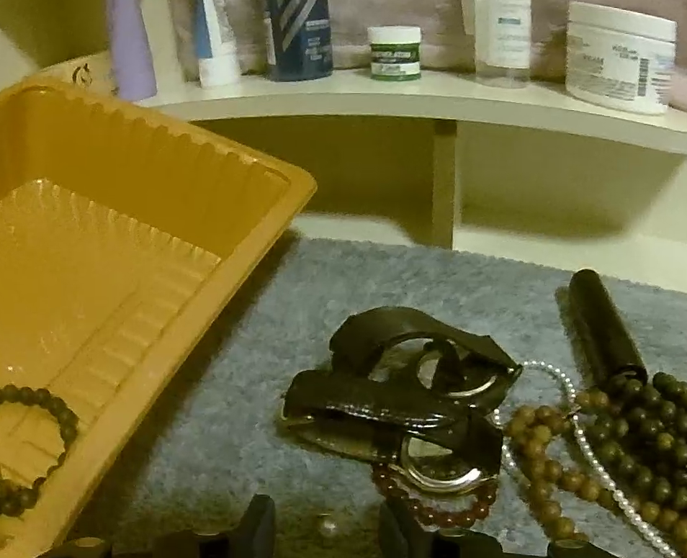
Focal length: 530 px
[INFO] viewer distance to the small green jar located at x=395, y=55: 11.9 inches
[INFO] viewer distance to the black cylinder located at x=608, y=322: 8.7 inches
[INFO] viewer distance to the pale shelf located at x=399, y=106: 11.0 inches
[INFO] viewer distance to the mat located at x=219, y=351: 9.8 inches
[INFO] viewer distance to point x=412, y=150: 14.5 inches
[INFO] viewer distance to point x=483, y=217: 14.4 inches
